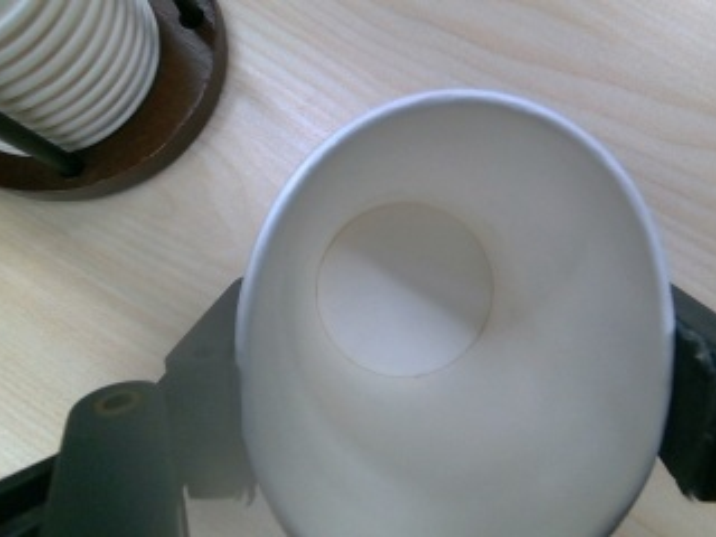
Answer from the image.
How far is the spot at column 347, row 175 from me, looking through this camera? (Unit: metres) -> About 0.088 m from the camera.
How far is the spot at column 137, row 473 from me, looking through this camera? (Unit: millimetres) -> Somewhere near 55 mm.
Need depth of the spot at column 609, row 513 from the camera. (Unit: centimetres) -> Somewhere near 7.0 cm.
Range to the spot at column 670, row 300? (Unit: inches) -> Roughly 2.9 in.
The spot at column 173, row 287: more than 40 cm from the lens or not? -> No.
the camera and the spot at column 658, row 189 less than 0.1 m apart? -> No.
